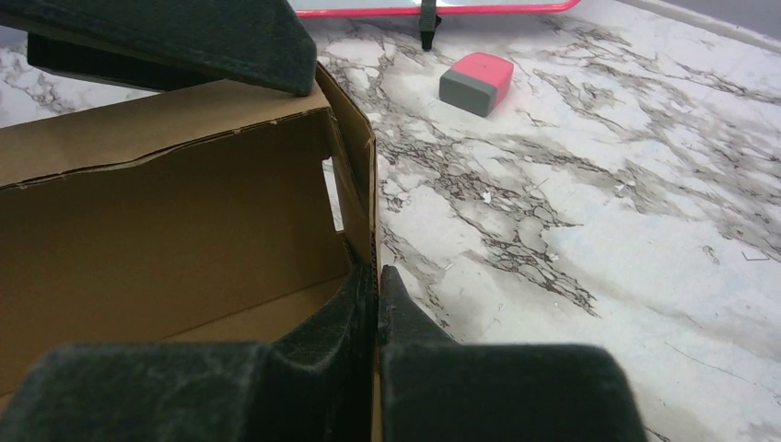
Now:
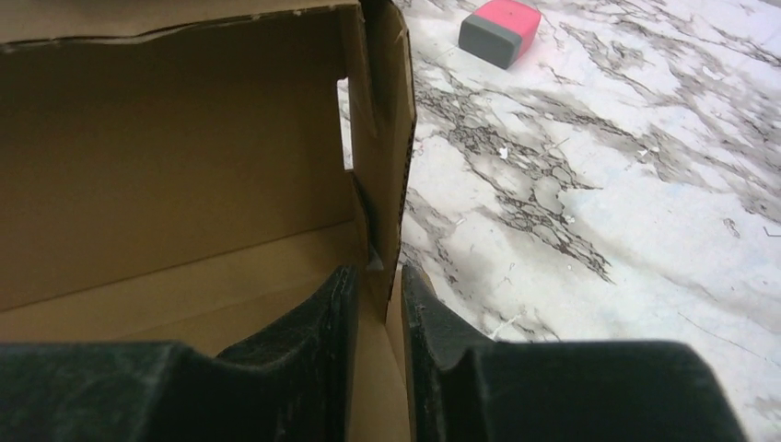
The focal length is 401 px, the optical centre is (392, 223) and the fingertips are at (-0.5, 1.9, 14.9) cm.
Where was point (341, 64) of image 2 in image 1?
[324, 147]
